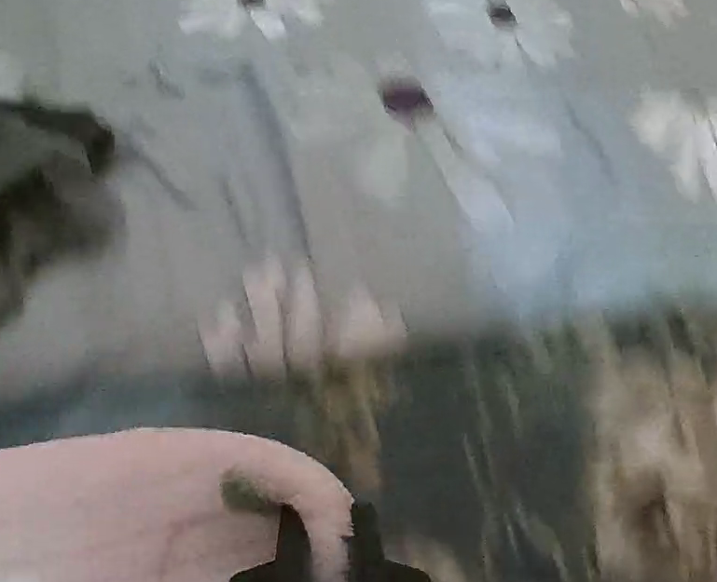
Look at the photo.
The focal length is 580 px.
Check which of the surface at (603, 467) and the surface at (237, 51) is farther from the camera. Answer in a sentence. It's the surface at (237, 51).
How far is the surface at (351, 477) from me, looking through this camera? Tell me briefly. Roughly 300 millimeters from the viewpoint.
Does the surface at (608, 408) fall at a range of less than 600 millimeters from the camera? Answer yes or no. Yes.
